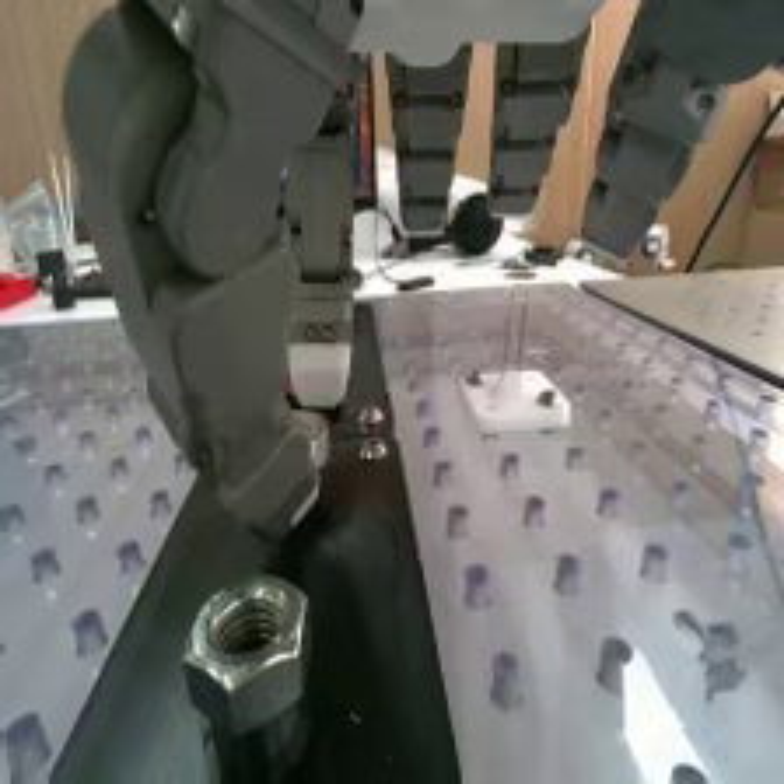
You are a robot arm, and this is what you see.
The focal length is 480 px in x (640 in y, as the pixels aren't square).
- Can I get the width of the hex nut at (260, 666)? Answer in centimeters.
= 1.8
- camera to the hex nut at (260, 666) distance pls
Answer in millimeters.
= 73
